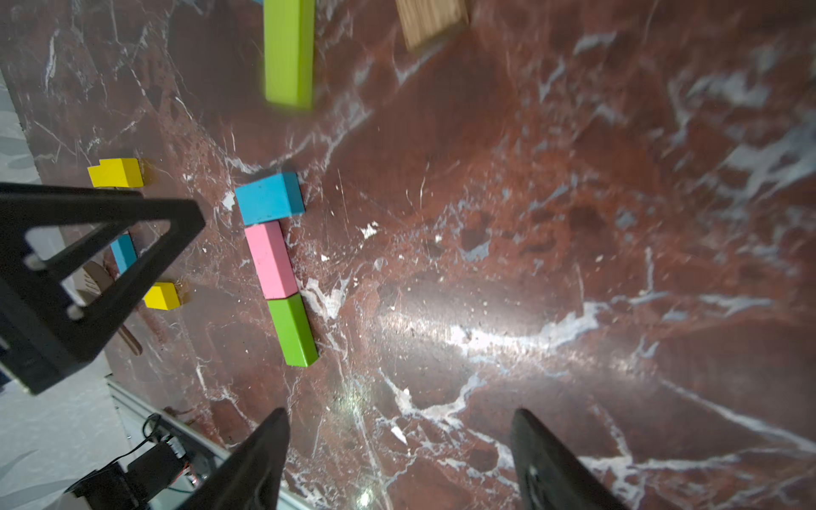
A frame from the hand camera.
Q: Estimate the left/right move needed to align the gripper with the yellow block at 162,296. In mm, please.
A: Approximately 298 mm left.
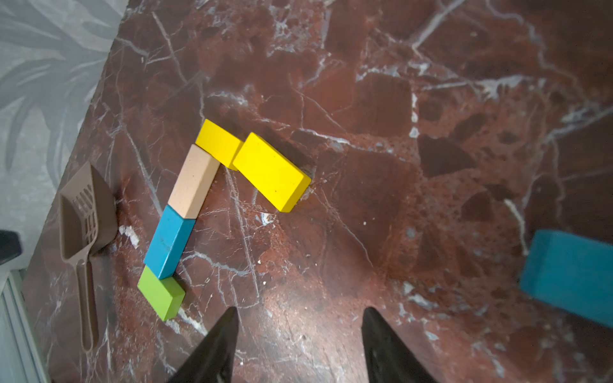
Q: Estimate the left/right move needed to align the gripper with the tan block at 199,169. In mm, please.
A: Approximately 93 mm left.
